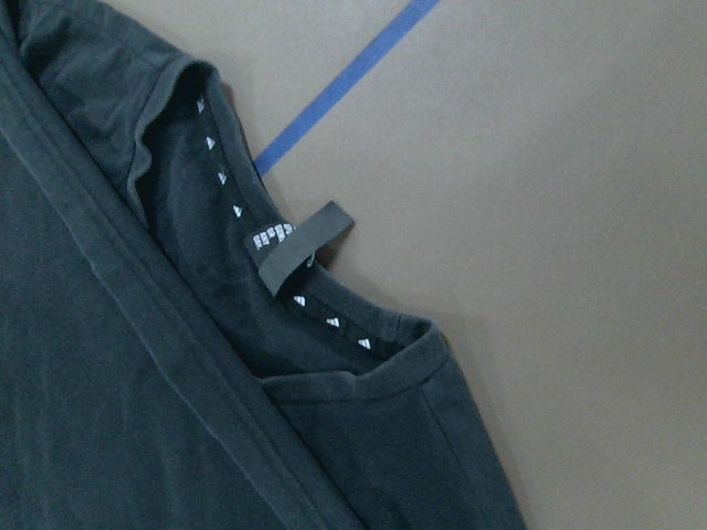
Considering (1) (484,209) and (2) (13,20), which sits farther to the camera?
(2) (13,20)

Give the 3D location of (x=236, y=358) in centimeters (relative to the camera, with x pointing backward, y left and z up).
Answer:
(-25.4, 5.9, -4.7)

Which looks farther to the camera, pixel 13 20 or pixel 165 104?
pixel 13 20

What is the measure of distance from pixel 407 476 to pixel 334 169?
147 mm

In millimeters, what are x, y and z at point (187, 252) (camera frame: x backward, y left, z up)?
(-265, 87, 6)

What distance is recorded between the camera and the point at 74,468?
289 millimetres

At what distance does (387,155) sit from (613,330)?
4.89 inches

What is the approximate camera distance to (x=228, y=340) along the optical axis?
0.847 feet

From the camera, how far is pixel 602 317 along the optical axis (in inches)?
8.35

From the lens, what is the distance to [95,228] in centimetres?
26.7

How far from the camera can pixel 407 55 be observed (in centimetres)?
23.7

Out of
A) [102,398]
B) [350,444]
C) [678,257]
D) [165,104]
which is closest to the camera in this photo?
[678,257]

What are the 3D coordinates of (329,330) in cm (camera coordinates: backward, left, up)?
(-24.4, 1.2, -3.2)

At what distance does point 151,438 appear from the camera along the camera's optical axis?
10.72 inches

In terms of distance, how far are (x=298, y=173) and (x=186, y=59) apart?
0.08 m

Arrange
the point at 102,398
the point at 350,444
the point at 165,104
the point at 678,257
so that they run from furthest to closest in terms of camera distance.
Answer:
the point at 102,398 → the point at 165,104 → the point at 350,444 → the point at 678,257

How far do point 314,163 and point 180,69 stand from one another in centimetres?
8.5

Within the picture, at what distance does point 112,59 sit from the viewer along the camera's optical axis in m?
0.27

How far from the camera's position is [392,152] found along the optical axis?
9.40 inches

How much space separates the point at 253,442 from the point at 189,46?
205mm

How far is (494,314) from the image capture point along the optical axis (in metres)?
0.23

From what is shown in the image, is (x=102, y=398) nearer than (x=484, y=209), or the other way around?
(x=484, y=209)

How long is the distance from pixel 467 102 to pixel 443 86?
0.53 inches
